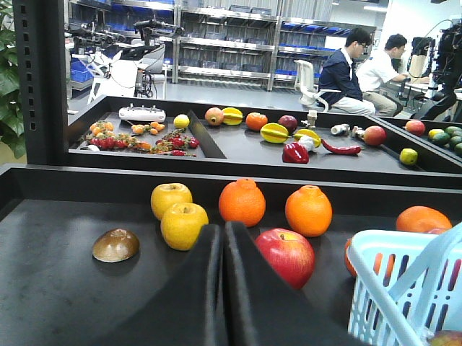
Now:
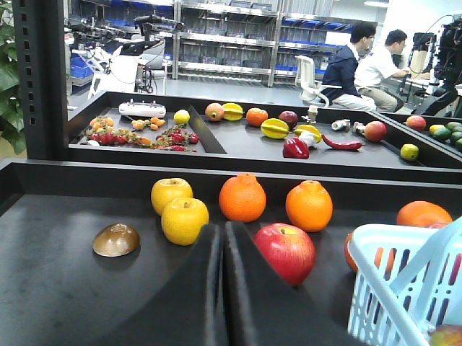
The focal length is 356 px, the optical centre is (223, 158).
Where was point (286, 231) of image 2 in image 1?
[285, 237]
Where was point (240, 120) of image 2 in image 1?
[240, 125]
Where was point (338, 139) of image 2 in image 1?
[337, 144]
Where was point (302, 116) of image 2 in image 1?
[302, 120]
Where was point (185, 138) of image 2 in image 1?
[185, 142]
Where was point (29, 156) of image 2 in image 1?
[29, 161]
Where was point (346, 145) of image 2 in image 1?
[346, 150]
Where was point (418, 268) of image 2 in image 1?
[417, 274]
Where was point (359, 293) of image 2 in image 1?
[359, 299]
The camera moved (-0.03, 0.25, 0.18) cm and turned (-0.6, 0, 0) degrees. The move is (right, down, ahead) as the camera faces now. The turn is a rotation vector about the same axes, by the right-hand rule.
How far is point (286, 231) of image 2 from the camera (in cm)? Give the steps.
In image 1: (285, 237)
Lens distortion: small
With the camera's turn undone = (285, 237) rotated by (0.6, 0, 0) degrees = (285, 233)
Shift in y = 233 - 231 = 2 px, too small to triangulate
Depth by eye ≈ 54.5 cm
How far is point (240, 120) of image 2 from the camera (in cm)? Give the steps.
In image 1: (240, 125)
Lens distortion: small
With the camera's turn undone = (240, 125) rotated by (0.6, 0, 0) degrees = (240, 121)
Shift in y = 121 - 120 = 1 px, too small to triangulate
Depth by eye ≈ 151.2 cm
